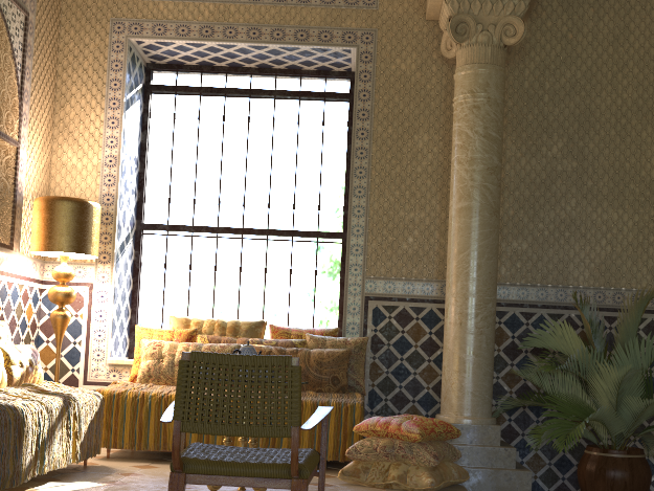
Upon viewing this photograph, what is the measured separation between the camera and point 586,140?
36.9 feet

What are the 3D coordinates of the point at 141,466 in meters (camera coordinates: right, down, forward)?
(-1.87, 2.23, 9.25)

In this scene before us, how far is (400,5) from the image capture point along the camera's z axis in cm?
1154

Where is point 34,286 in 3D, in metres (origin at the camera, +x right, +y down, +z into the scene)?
(-3.46, 0.49, 11.00)

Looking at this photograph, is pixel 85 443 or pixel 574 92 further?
pixel 574 92

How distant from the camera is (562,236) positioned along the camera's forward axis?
11.1m

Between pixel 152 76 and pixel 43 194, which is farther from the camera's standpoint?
pixel 152 76

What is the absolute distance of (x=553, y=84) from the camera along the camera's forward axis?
37.3 feet

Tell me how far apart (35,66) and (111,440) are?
439 cm

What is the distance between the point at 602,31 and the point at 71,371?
7.63 meters

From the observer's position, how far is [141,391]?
9.85 meters

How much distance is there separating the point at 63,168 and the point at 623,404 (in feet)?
23.2

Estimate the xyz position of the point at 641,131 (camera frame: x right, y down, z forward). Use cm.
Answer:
(380, -137, 1124)

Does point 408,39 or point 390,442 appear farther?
point 408,39

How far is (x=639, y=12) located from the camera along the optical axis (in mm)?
11415

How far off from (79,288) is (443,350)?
4455mm

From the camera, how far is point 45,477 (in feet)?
26.8

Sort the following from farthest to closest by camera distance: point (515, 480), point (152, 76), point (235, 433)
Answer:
point (152, 76), point (515, 480), point (235, 433)

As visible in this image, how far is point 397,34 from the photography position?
11.5m

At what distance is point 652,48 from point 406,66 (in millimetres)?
2987

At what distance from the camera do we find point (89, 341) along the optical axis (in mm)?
11181

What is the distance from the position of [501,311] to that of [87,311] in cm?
500

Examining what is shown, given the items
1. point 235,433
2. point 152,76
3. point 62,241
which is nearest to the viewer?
point 235,433
